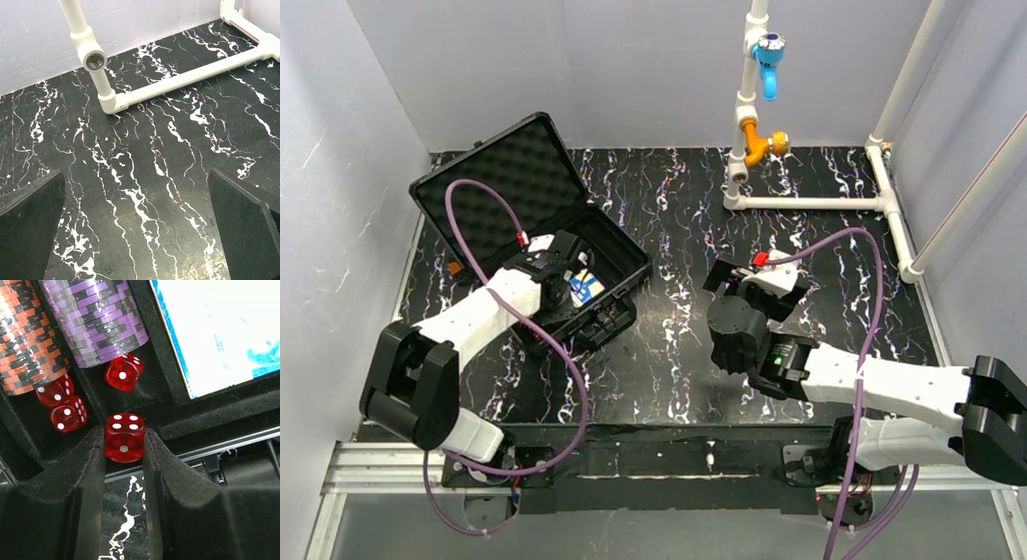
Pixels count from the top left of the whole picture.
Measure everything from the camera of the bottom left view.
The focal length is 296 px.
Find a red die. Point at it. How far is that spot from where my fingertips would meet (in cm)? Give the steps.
Where the fingertips would meet: at (123, 434), depth ≈ 14.9 cm
Red die: at (124, 432), depth ≈ 13.8 cm
Ahead = object depth − fingertip depth = 13.8 − 14.9 = -1.1 cm
Right of the fingertips ≈ 0.1 cm
Down from the fingertips ≈ -0.2 cm
Total distance = √(ahead² + right² + down²) = √((-1.1)² + 0.1² + (-0.2)²) = 1.1 cm
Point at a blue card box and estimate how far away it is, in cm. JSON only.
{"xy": [267, 301], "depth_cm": 13.3}
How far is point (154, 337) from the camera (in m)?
0.153
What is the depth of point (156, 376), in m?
0.173
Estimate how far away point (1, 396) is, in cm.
16.4
